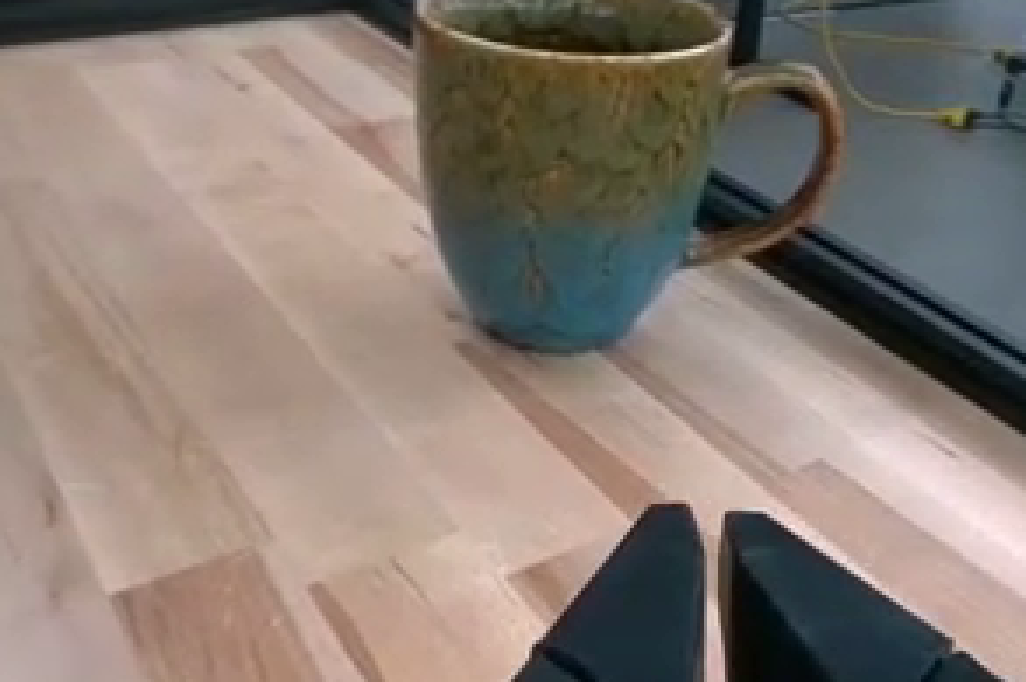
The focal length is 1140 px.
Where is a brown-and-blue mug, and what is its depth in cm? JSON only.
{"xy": [597, 152], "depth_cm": 34.6}
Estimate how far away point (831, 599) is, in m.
0.08
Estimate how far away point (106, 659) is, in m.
0.27
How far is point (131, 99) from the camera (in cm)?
58.2
